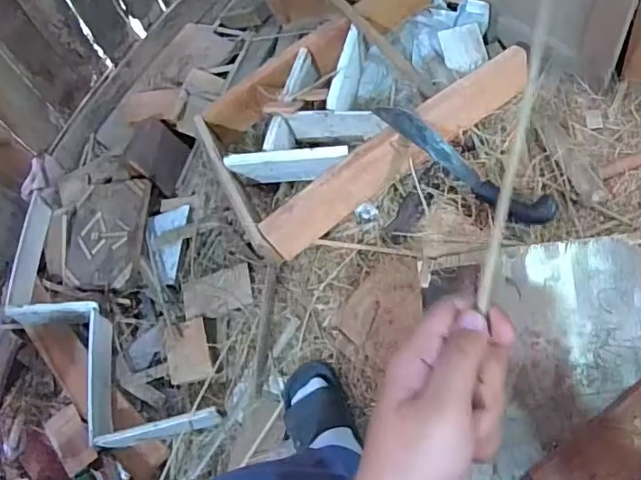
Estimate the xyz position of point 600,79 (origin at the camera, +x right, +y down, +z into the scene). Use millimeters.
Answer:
(516, -322, 936)

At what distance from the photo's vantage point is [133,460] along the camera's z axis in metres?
1.036

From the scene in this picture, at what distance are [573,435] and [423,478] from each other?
0.453 meters

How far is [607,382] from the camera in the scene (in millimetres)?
614

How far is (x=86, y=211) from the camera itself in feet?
4.116

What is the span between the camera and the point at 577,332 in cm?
63.9

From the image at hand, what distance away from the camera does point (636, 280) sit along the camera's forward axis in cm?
63.5

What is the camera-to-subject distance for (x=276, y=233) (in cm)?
99.5

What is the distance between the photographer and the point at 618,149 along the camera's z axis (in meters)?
0.899

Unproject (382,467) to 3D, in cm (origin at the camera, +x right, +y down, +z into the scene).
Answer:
(2.7, 11.5, 26.5)

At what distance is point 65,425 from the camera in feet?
3.622

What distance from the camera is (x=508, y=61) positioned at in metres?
0.978

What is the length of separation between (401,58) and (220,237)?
543 mm

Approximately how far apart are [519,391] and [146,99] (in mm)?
1205

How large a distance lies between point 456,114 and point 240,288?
53.3cm

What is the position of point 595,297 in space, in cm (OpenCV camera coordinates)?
(35.0, 7.4, 64.5)
